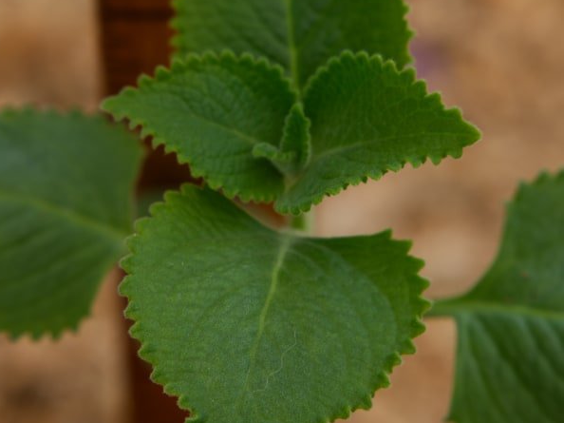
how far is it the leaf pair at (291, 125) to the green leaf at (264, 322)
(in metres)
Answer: 0.038 metres
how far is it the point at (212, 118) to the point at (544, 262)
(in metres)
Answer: 0.066 metres
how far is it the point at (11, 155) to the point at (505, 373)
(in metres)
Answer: 0.099 metres
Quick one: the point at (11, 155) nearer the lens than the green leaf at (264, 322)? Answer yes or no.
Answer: no
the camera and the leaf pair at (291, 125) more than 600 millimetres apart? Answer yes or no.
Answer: no
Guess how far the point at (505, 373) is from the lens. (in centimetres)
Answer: 29.9 centimetres
